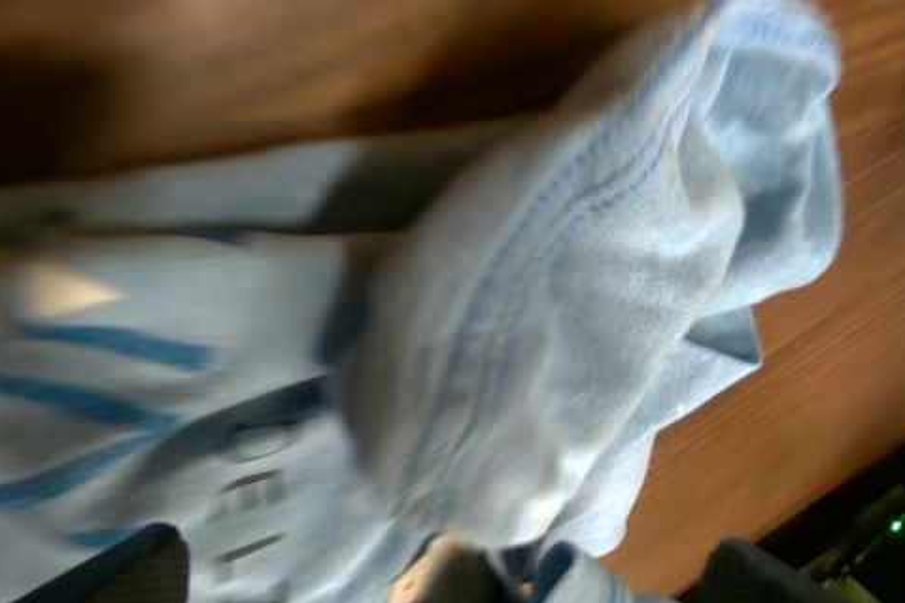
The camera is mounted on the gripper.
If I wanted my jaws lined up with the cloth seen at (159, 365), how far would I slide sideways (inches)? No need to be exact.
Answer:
2 in left
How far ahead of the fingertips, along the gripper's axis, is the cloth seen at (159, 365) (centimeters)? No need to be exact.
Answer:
2 cm
